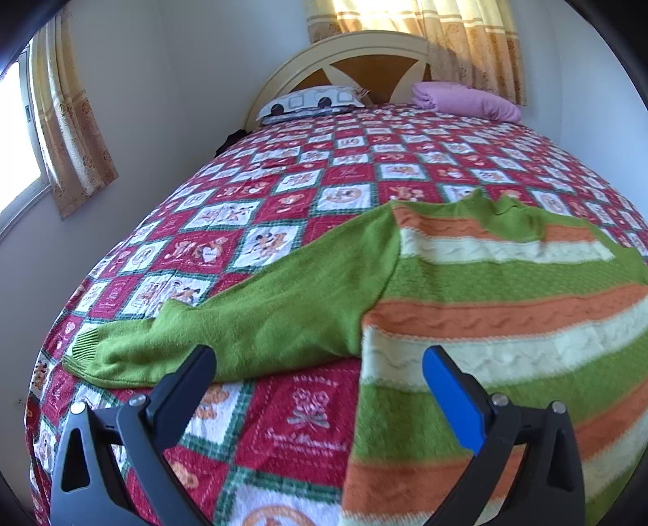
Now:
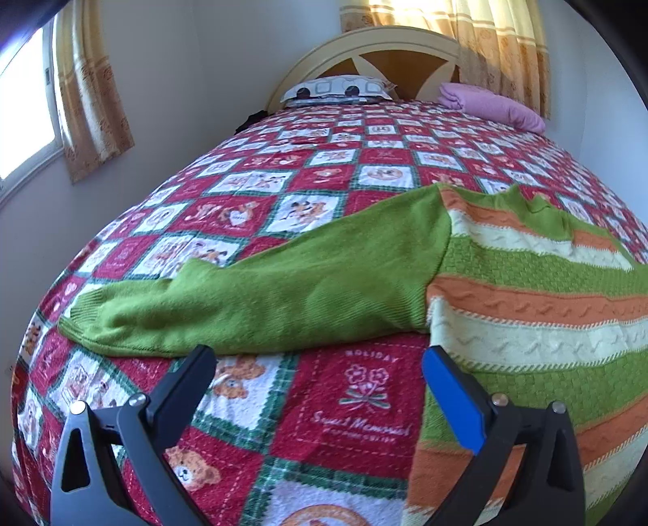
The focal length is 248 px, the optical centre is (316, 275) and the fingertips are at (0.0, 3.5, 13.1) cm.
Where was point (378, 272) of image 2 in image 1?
[323, 303]
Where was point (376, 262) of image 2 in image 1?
[323, 292]
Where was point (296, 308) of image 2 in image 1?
[248, 344]
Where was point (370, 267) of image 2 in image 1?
[317, 298]
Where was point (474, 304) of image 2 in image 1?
[416, 326]
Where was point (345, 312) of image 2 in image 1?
[288, 344]
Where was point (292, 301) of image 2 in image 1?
[244, 337]
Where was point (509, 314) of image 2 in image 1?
[455, 332]
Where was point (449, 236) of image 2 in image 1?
[398, 257]
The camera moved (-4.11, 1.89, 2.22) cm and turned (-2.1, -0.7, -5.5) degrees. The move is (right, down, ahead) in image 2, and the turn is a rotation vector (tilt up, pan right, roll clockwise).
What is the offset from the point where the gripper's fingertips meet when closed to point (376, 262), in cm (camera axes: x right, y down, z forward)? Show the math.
Match in image 1: (323, 292)
Lens distortion: small
Without the rotation = (323, 292) rotated by (2.1, 0.7, 5.5) degrees = (325, 284)
Disparity in x = 325 - 376 = -51 px
Pixels from centre = 325 - 316 = 9 px
Depth = (focal length * move right - pixels from centre * move ahead) / disparity = (248 * (-4.11) - 9 * 2.22) / (-51) = (-1019.28 - 19.98) / (-51) = -1039.26 / (-51) = 20.4 cm
Right of the camera: about 5.1 cm
Down from the camera: about -1.1 cm
From the fingertips = (right, down, depth) - fingertips = (5.1, -1.1, 20.4) - (0.0, 3.5, 13.1) = (5.1, -4.6, 7.3) cm
Would closing now pinch that exact spot? no
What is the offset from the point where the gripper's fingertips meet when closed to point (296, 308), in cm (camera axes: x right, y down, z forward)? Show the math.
Match in image 1: (248, 344)
Lens distortion: too large to triangulate
Estimated depth: about 15.9 cm
Right of the camera = (x - centre x) * depth / focal length = (296 - 316) * 15.9 / 248 = -1.3 cm
Down from the camera = (y - centre y) * depth / focal length = (308 - 275) * 15.9 / 248 = 2.1 cm
From the fingertips = (right, down, depth) - fingertips = (-1.3, 2.1, 15.9) - (0.0, 3.5, 13.1) = (-1.3, -1.4, 2.8) cm
Would closing now pinch that exact spot? no
